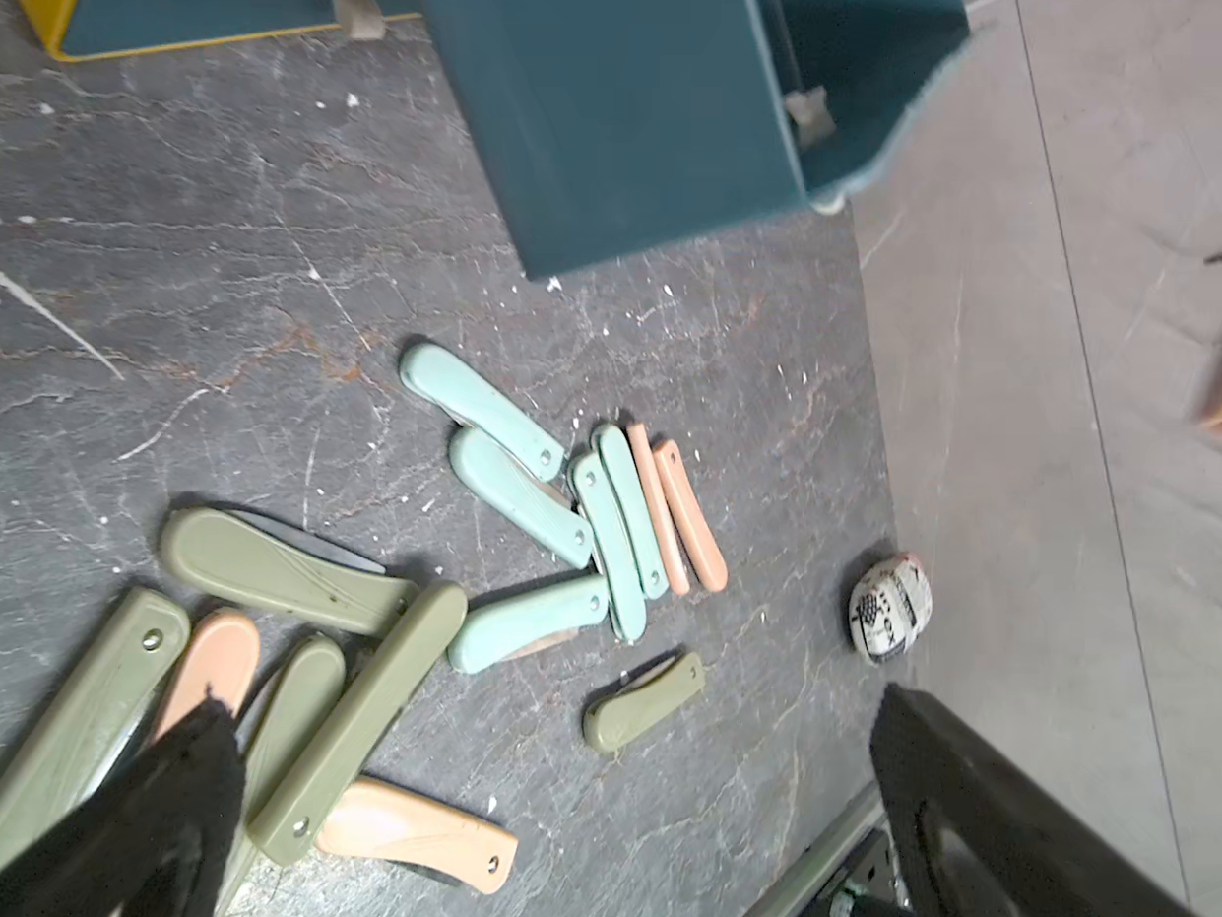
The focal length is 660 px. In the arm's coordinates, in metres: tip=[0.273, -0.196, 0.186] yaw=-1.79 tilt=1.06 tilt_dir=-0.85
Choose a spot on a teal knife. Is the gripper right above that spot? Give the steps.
Teal knife: pixel (529, 502)
Where the gripper would land: (180, 666)
Gap right in the image ~ 0.141 m
Gap up in the image ~ 0.059 m
Image right, in the arm's axes = (cos(yaw), sin(yaw)) = (cos(-1.79), sin(-1.79)) = (-0.217, -0.976)
Image up, in the arm's axes = (-sin(yaw), cos(yaw)) = (0.976, -0.217)
Move = gap right * image right + gap up * image up = 0.141 * (-0.217, -0.976) + 0.059 * (0.976, -0.217) = (0.027, -0.150) m
New position = tip + move = (0.273, -0.196) + (0.027, -0.150) = (0.300, -0.346) m
Distance to move = sqrt(0.027**2 + (-0.150)**2) = 0.152 m
Lined up (within 0.02 m)? 0.152 >= 0.02, so no
